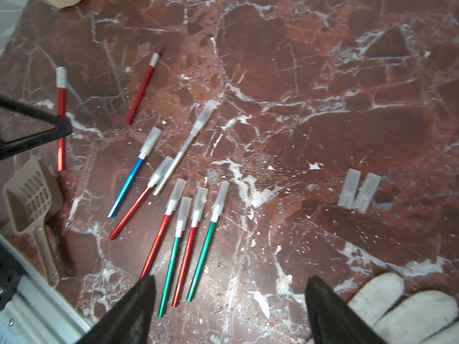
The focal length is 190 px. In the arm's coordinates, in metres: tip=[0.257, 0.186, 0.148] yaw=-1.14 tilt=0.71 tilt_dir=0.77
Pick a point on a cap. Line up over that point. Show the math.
Cap: at (201, 191)
Going straight down, the gripper lands at: (262, 243)
Gap right in the image ≈ -0.075 m
Gap up in the image ≈ 0.057 m
Image right, in the arm's axes = (cos(yaw), sin(yaw)) = (cos(-1.14), sin(-1.14)) = (0.418, -0.909)
Image up, in the arm's axes = (-sin(yaw), cos(yaw)) = (0.909, 0.418)
Move = gap right * image right + gap up * image up = -0.075 * (0.418, -0.909) + 0.057 * (0.909, 0.418) = (0.020, 0.092) m
Goal = tip + move = (0.257, 0.186) + (0.020, 0.092) = (0.277, 0.278) m
Distance to move = sqrt(0.020^2 + 0.092^2) = 0.094 m
Lined up to begin with (within 0.02 m)? 0.094 >= 0.02, so no
